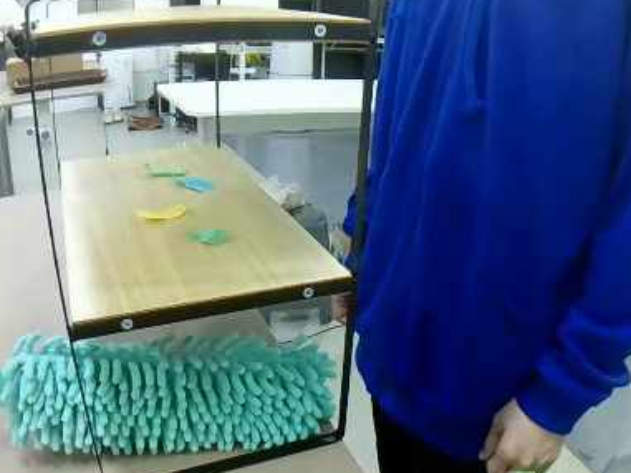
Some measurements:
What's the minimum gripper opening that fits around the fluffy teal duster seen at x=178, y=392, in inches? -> That'd be about 3.9 inches.
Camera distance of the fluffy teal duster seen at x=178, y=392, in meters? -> 0.475 meters from the camera.
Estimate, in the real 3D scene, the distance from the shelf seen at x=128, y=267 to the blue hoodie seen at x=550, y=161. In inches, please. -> Somewhere around 13.4 inches.
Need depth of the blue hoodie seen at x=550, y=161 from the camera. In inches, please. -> That's 17.3 inches.
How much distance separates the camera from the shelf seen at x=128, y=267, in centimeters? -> I'd estimate 43.2 centimeters.
